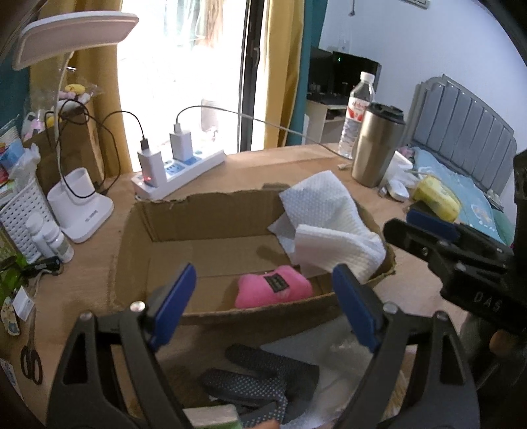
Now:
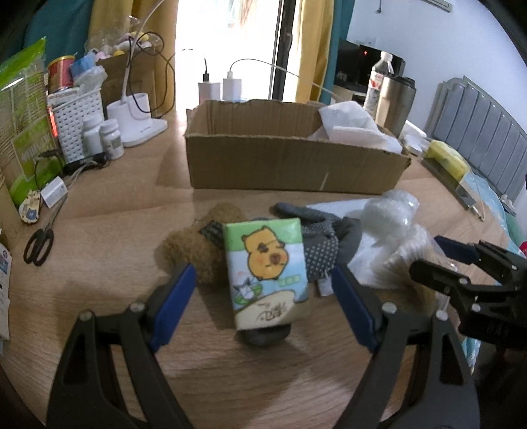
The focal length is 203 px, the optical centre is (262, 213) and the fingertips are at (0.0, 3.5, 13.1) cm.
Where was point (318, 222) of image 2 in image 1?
[270, 379]
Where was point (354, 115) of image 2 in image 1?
[327, 194]
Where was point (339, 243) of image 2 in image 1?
[286, 409]
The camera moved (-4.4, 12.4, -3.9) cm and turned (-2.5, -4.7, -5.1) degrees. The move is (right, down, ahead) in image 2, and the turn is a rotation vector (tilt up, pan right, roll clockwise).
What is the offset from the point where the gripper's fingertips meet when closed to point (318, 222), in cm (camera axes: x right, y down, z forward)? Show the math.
In image 1: (270, 379)
Lens distortion: too large to triangulate
Estimated depth ≈ 17.0 cm
Right of the camera ≈ 4.9 cm
Down from the camera ≈ 0.8 cm
From the fingertips = (right, down, depth) - fingertips = (4.9, 0.8, 17.0) - (0.0, 3.5, 13.1) = (4.9, -2.7, 3.9) cm
If I closed now, would that point be between the fingertips? no
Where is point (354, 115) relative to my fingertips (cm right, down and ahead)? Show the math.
In image 1: (327, 194)
Lens distortion: too large to triangulate
Estimated depth ≈ 25.8 cm
Right of the camera ≈ 14.0 cm
Down from the camera ≈ -14.8 cm
From the fingertips = (right, down, depth) - fingertips = (14.0, -14.8, 25.8) - (0.0, 3.5, 13.1) = (14.0, -18.3, 12.7) cm
If I closed now, would that point be between the fingertips? no
